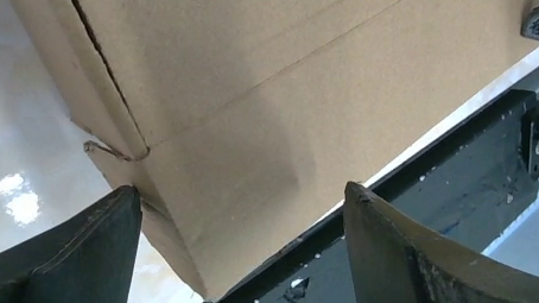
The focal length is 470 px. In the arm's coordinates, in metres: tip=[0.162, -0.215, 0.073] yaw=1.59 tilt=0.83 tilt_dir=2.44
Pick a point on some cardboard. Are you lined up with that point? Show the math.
Cardboard: pixel (253, 23)
Spot straight below the gripper: (240, 195)
Gap right in the image ~ 0.002 m
Gap up in the image ~ 0.054 m
Image right, in the arm's axes = (cos(yaw), sin(yaw)) = (cos(1.59), sin(1.59)) = (-0.019, 1.000)
Image up, in the arm's axes = (-sin(yaw), cos(yaw)) = (-1.000, -0.019)
Move = gap right * image right + gap up * image up = 0.002 * (-0.019, 1.000) + 0.054 * (-1.000, -0.019) = (-0.054, 0.001) m
New position = tip + move = (0.162, -0.215) + (-0.054, 0.001) = (0.108, -0.214) m
Length of the move = sqrt((-0.054)**2 + 0.001**2) = 0.054 m
Lined up (within 0.02 m)? 0.054 >= 0.02, so no
